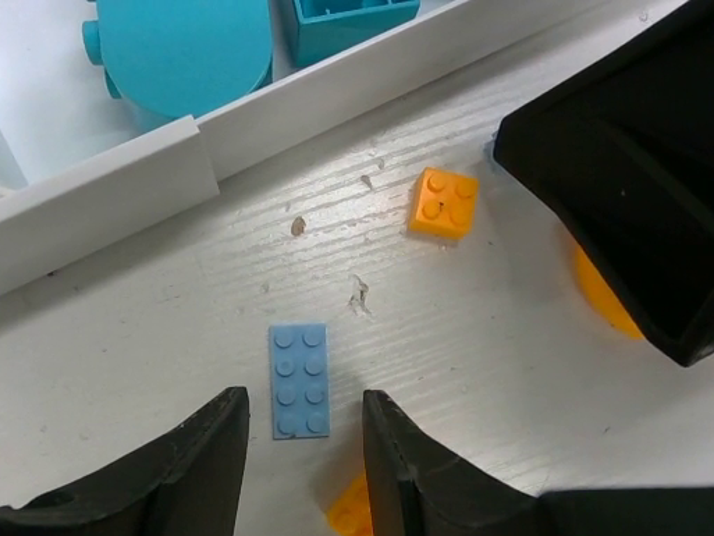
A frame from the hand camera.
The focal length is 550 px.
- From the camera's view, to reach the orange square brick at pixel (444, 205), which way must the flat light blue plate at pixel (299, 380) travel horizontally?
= right
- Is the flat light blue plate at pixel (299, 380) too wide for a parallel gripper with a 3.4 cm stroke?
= No
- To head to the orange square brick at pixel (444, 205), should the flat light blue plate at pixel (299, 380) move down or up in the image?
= up
